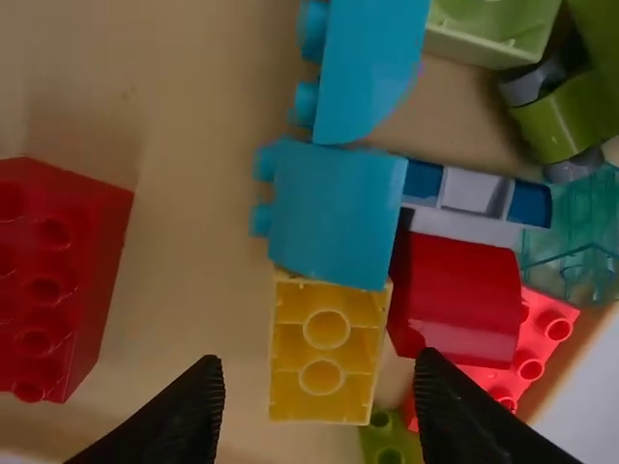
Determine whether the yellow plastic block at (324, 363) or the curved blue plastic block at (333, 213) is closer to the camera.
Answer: The curved blue plastic block, I think.
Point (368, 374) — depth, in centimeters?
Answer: Estimated at 11.5 cm.
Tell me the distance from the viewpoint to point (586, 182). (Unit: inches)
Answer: About 4.5 in from the camera.
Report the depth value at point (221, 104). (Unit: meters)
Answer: Point (221, 104) sits about 0.111 m away.
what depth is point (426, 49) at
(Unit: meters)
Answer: Its depth is about 0.104 m.
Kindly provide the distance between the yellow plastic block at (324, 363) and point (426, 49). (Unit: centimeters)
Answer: I'd say 9.6 cm.
